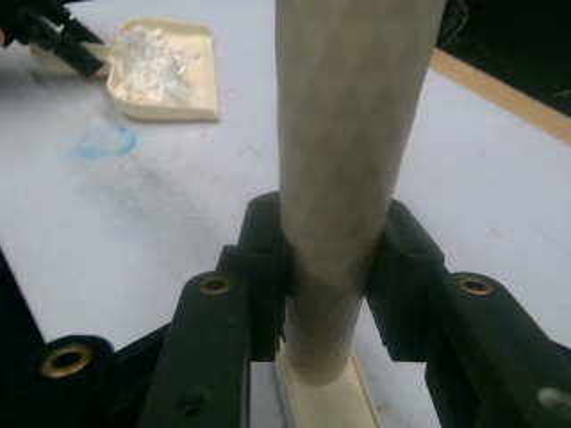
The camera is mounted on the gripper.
Straight-line distance, the spot at (313, 339) to the brush handle at pixel (348, 161): 2.5 inches.
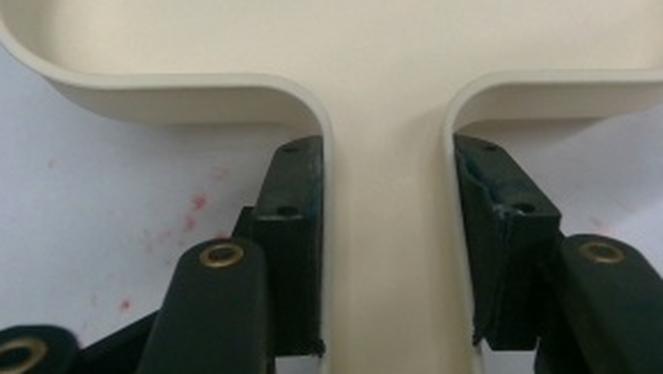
Straight-line distance, the spot at (200, 141) to the dustpan at pixel (379, 28): 2.5 inches.
